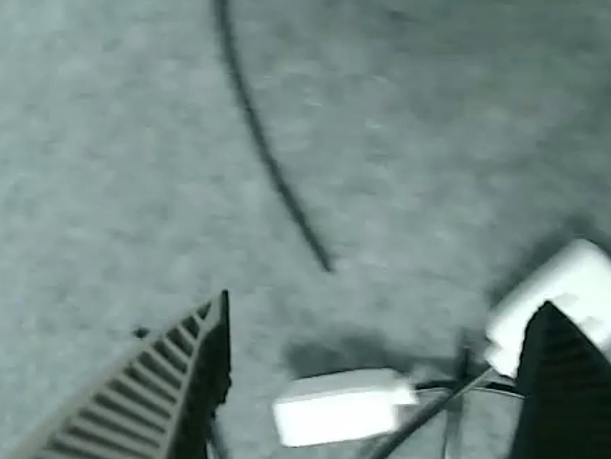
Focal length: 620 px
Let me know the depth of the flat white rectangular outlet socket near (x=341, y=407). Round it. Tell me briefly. Roughly 0.26 metres from the viewpoint.
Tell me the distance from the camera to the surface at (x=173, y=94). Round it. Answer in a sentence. The depth is 0.29 metres.
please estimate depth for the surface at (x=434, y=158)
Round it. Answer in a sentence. I'd estimate 0.26 metres.
